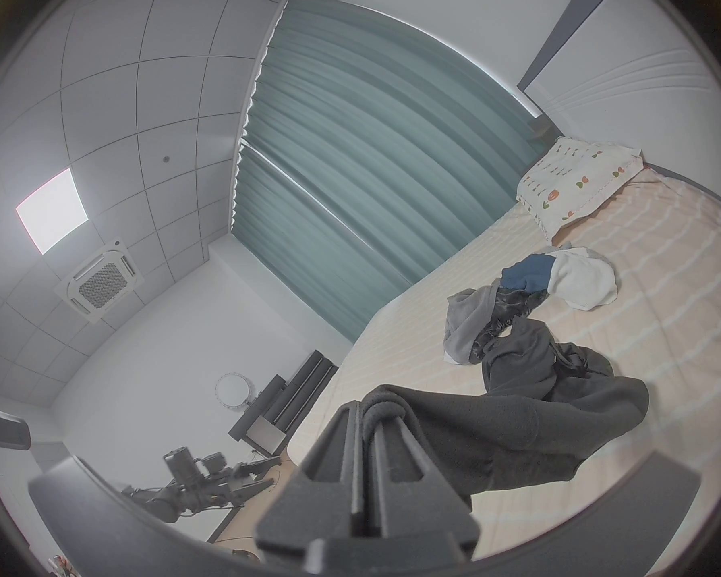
In this image, the depth of the point at [351, 248] is roughly 2.20 m.
From where the picture was taken, the point at [516, 145] is about 1.02 m away.
The camera is separated from the point at [404, 293] by 1.74 m.
Going straight from the point at [404, 293] to the point at [208, 163] covers 2.56 m.
Going straight from the point at [516, 145] to the point at [531, 322] covers 1.36 m.
In camera coordinates, the point at [278, 185] has a depth of 2.12 m.
The difference in camera distance, the point at [296, 372] minus the point at [208, 163], is 0.90 m.
The estimated depth of the point at [531, 322] from the camera is 0.40 m.
